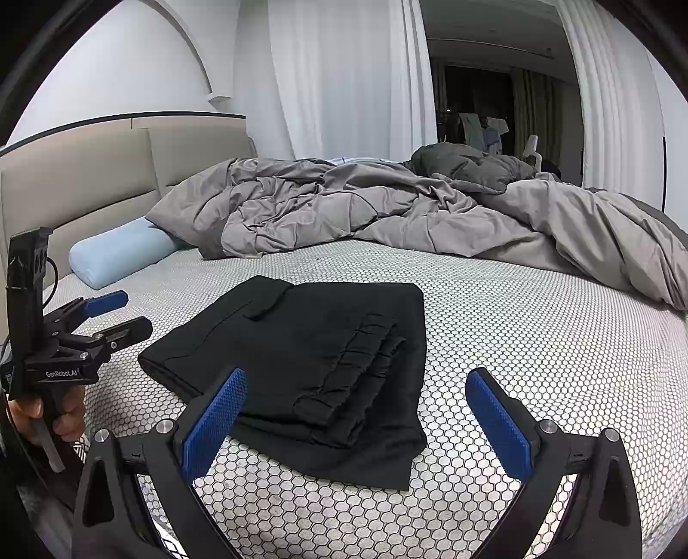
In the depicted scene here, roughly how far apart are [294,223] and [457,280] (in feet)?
1.599

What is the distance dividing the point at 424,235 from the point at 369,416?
56.4 cm

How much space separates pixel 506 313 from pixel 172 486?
0.399 metres

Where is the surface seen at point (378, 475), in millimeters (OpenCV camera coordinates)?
(18, 128, 155)

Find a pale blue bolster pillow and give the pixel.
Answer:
(121, 254)

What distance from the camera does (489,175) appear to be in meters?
0.657

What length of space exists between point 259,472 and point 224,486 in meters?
0.033

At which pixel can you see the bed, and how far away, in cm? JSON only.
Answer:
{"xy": [495, 310], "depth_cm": 34.8}

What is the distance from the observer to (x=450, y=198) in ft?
2.287

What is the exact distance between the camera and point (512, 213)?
0.596 meters

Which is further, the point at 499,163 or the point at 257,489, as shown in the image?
the point at 499,163

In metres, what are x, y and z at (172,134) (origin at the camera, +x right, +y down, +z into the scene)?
(-1.039, -0.927, 1.033)

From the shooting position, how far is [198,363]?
0.233 m

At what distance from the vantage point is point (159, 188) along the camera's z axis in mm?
1048

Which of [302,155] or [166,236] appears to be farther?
[302,155]

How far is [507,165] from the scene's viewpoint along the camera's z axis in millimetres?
649

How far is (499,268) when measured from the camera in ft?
1.734

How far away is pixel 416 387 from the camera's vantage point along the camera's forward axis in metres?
0.220

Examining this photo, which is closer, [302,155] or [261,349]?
[261,349]
